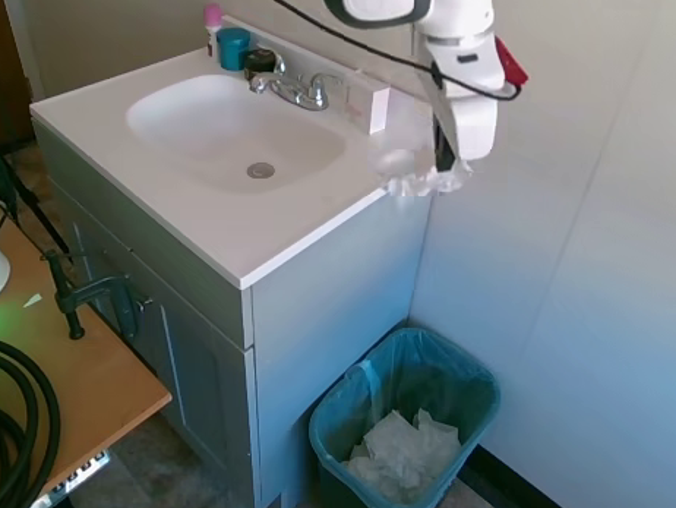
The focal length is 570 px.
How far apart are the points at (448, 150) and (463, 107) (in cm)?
14.1
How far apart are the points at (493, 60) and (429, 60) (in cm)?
6.5
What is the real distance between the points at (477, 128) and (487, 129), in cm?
1.2
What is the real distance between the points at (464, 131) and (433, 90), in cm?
9.8
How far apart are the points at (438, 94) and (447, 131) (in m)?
0.05
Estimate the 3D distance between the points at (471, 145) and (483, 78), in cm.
7.4
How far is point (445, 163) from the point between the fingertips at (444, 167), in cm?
1.9
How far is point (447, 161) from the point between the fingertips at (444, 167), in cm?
2.1
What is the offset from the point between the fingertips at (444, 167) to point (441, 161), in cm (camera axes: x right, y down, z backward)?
-0.8, -0.7, 2.1
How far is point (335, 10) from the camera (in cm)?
57.3
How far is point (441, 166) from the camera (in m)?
0.74
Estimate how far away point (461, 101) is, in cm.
57.7
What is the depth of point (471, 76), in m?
0.56
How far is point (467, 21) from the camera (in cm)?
57.0
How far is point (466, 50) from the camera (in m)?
0.58
